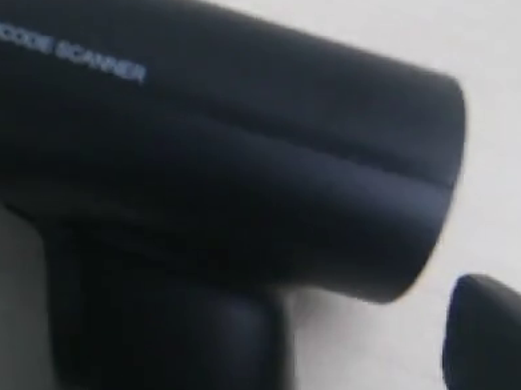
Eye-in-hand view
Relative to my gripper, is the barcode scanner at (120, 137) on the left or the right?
Left

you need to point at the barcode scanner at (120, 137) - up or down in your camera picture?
Up

